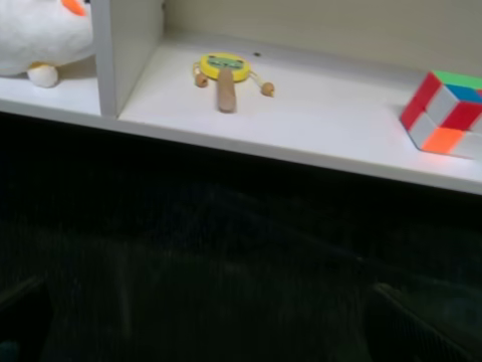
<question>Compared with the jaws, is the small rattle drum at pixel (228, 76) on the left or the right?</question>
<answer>Right</answer>
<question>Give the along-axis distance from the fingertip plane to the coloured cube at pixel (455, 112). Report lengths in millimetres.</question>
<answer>Roughly 173 millimetres</answer>
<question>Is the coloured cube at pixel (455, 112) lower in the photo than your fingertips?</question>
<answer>No</answer>
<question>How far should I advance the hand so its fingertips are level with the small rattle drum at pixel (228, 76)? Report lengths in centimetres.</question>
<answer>Roughly 24.3 centimetres</answer>
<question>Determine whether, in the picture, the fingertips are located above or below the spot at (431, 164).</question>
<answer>Below</answer>
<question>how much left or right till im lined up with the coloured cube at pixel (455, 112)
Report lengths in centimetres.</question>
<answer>Right by 18.4 centimetres</answer>
